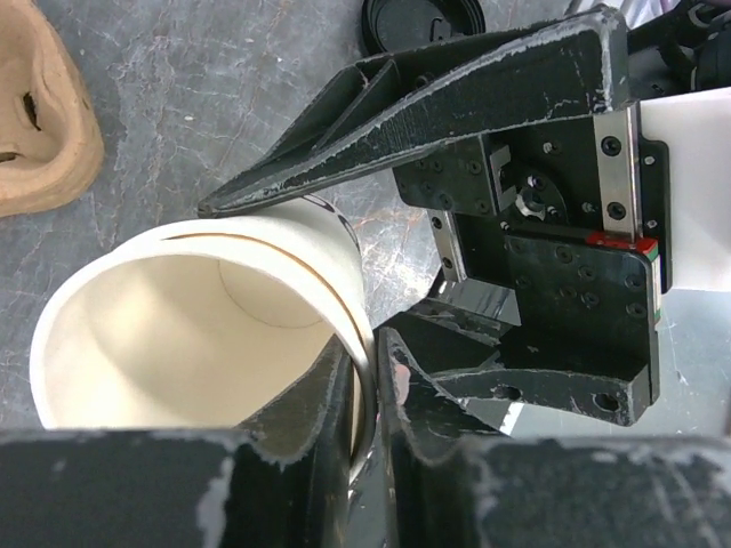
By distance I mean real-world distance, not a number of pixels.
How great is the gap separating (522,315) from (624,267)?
0.158ft

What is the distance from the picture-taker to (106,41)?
1.065 feet

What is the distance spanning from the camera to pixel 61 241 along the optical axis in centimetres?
31.9

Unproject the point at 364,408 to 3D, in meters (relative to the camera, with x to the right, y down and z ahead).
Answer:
(0.000, 0.033, 0.122)

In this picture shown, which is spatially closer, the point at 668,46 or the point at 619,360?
the point at 619,360

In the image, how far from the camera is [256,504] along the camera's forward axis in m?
0.035

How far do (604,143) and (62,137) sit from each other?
0.259 metres

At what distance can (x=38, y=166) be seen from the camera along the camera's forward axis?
251 millimetres

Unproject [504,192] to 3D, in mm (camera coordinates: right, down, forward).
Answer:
(48, -28, 172)

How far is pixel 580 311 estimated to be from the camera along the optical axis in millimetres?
165

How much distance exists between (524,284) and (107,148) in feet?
0.938

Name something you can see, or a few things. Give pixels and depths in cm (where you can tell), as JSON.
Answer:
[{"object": "loose black lid", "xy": [420, 17]}, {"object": "top cup", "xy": [187, 331], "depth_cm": 17.6}]

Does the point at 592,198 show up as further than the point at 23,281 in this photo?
No

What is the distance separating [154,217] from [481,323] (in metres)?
0.244

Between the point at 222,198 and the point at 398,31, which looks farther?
the point at 398,31

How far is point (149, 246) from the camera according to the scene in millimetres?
120

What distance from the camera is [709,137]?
0.401 feet

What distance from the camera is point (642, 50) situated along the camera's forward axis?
20.8cm
